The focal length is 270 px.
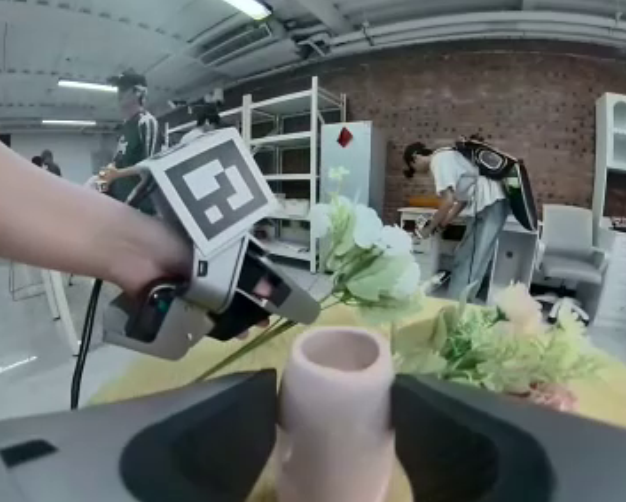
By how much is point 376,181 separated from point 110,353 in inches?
100.52

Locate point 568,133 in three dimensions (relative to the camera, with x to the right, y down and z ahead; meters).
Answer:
(2.314, -1.085, 1.708)

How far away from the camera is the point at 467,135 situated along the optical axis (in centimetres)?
225.3

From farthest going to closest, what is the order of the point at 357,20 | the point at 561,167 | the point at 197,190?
1. the point at 357,20
2. the point at 561,167
3. the point at 197,190

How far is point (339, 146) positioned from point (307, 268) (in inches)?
53.18

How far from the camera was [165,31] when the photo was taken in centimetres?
255.7

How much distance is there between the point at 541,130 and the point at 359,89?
198.2 cm

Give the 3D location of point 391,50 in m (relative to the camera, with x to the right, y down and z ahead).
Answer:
(0.814, -2.219, 2.462)

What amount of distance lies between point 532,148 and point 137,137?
10.586ft

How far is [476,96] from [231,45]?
2.911 m

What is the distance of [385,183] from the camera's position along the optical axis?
9.251 feet

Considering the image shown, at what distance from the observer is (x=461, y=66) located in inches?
83.58

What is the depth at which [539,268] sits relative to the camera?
169.0 cm

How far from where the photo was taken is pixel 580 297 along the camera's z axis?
168.7 centimetres

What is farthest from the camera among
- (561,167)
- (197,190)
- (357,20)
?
(357,20)

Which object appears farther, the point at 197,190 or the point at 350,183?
the point at 350,183

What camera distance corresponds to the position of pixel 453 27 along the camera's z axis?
6.010 feet

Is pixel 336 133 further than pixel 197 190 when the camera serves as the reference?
Yes

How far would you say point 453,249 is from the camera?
8.033 feet

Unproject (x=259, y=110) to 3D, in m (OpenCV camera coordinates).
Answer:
(-0.665, -1.680, 3.018)

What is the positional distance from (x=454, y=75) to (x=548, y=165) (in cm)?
129.0

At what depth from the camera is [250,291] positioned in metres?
0.214

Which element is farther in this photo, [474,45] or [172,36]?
[172,36]
